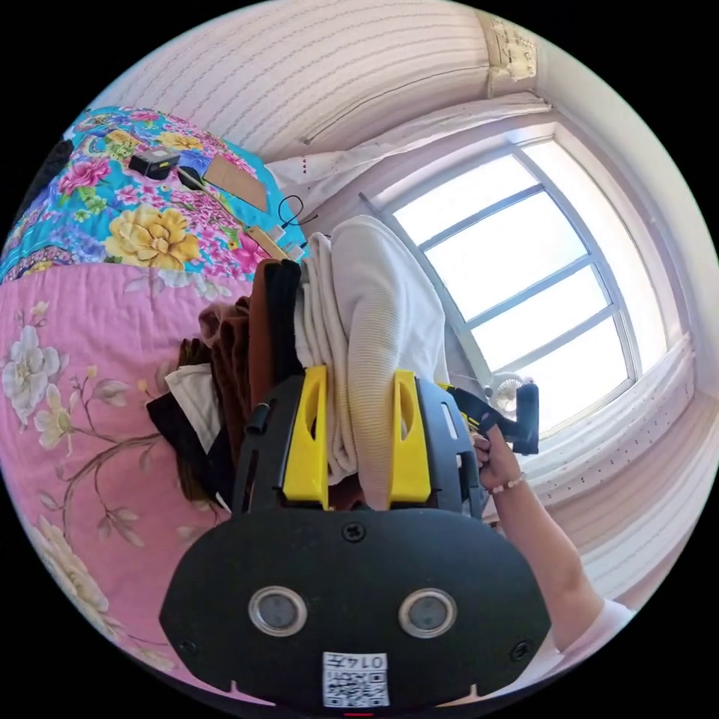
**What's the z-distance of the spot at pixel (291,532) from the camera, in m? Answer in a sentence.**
The distance from the camera to the spot at pixel (291,532) is 0.04 m.

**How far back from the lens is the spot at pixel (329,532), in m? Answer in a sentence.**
The image puts the spot at pixel (329,532) at a depth of 0.05 m.

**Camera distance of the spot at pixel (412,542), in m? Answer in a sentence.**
Looking through the camera, the spot at pixel (412,542) is about 0.04 m away.

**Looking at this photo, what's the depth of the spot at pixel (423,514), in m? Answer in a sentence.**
From the viewpoint of this photo, the spot at pixel (423,514) is 0.05 m away.

